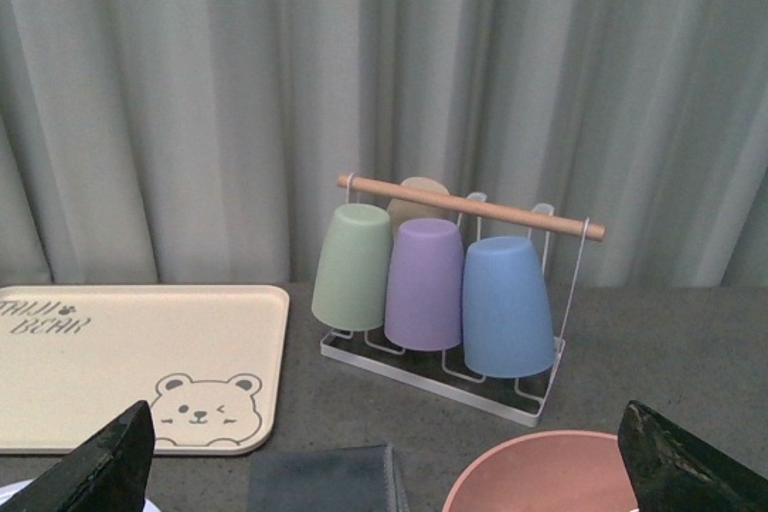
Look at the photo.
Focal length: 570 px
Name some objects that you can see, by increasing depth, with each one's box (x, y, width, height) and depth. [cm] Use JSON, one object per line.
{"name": "blue cup", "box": [462, 237, 93, 142], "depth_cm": 47.0}
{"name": "purple cup", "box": [384, 218, 81, 134], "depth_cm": 50.0}
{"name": "green cup", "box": [312, 203, 81, 127], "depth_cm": 53.3}
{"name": "cup drying rack", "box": [320, 174, 285, 253], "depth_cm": 53.4}
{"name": "beige cup", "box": [387, 177, 62, 60], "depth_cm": 55.2}

